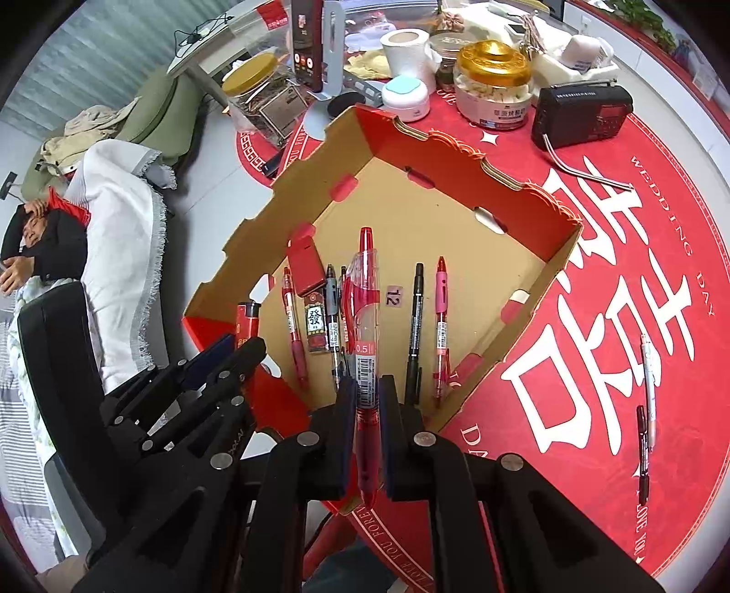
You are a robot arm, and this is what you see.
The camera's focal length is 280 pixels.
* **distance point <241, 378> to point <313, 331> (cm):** 13.4
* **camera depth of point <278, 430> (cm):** 21.4
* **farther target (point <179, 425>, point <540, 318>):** point <540, 318>
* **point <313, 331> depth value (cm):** 28.4
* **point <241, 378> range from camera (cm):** 15.3
